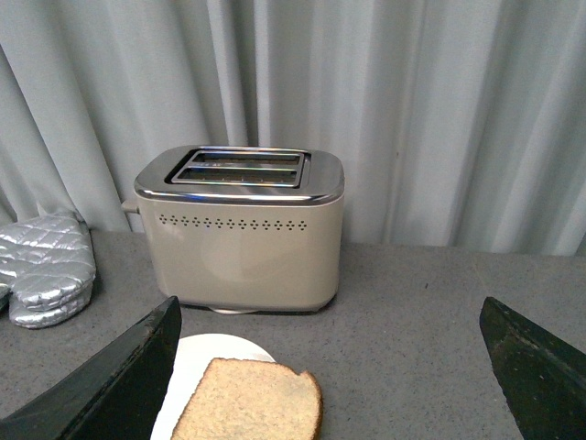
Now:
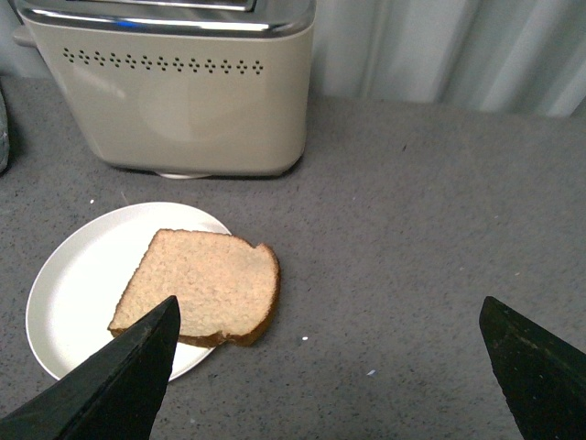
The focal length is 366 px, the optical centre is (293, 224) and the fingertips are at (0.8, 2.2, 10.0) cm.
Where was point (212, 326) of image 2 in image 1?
out of view
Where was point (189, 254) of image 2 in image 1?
[240, 381]
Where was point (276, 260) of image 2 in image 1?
[319, 387]
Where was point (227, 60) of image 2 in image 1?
[279, 220]
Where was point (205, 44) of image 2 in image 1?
[263, 210]
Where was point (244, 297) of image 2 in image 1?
[290, 422]
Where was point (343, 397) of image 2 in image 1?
out of view
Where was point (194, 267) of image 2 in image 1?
[244, 393]
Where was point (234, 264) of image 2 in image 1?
[281, 390]
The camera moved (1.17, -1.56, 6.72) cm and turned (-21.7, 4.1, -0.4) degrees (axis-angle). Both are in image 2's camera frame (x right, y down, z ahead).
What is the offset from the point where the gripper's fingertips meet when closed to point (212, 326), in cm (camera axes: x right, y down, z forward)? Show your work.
Same point in image 1: out of view, so can't triangulate
Depth by eye ≈ 28.4 cm
Right of the camera = (x - centre x) · depth / focal length = (212 - 293) · 28.4 / 366 = -6.3 cm
Down from the camera = (y - centre y) · depth / focal length = (326 - 224) · 28.4 / 366 = 7.9 cm
Offset = (right, down, depth) - fingertips = (-6.3, 7.9, 28.4) - (0.8, 2.2, 10.0) = (-7.1, 5.7, 18.4) cm
If I closed now, would that point be between the fingertips? no
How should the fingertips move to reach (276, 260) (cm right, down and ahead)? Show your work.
Same point in image 1: (319, 387)
Lens distortion: small
With the camera's turn undone = (319, 387) rotated by (21.7, -4.1, 0.4) degrees = (291, 239)
Parallax in y = 239 - 260 = -21 px
Pixels from centre = 239 - 224 = 15 px
Depth = (focal length · move down - pixels from centre · move ahead) / parallax = (366 · (-1.56) - 15 · 6.72) / (-21) = (-570.96 - 100.8) / (-21) = -671.76 / (-21) = 32.0 cm
Right of the camera = (x - centre x) · depth / focal length = (276 - 293) · 32.0 / 366 = -1.5 cm
Down from the camera = (y - centre y) · depth / focal length = (260 - 224) · 32.0 / 366 = 3.1 cm
Offset = (right, down, depth) - fingertips = (-1.5, 3.1, 32.0) - (0.8, 2.2, 10.0) = (-2.3, 0.9, 22.0) cm
If I closed now, would that point be between the fingertips? no
